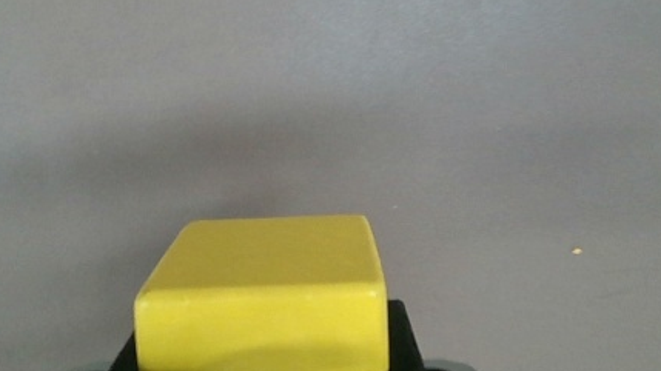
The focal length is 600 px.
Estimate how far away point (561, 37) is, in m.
0.28
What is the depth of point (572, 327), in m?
0.29
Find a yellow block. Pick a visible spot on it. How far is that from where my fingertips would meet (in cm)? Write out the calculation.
Where the fingertips would meet: pixel (277, 328), depth ≈ 16.4 cm
Yellow block: pixel (262, 313), depth ≈ 11.5 cm
Ahead = object depth - fingertip depth = 11.5 - 16.4 = -4.9 cm
Right of the fingertips ≈ 0.0 cm
Down from the fingertips ≈ -2.1 cm
Straight-line distance = √(ahead² + right² + down²) = √((-4.9)² + 0.0² + (-2.1)²) = 5.3 cm
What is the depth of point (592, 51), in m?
0.28
